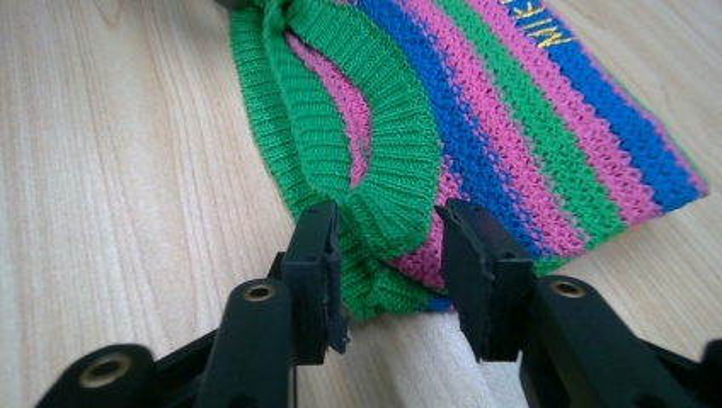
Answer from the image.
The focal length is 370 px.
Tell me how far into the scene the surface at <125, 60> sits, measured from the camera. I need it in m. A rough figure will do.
Approximately 0.15 m

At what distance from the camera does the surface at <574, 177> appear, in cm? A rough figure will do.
Approximately 12 cm

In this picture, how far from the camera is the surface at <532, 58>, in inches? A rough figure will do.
Approximately 6 in

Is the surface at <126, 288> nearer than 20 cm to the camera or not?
Yes

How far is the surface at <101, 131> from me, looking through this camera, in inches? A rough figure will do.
Approximately 5 in

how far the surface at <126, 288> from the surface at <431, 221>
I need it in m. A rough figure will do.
Approximately 0.09 m

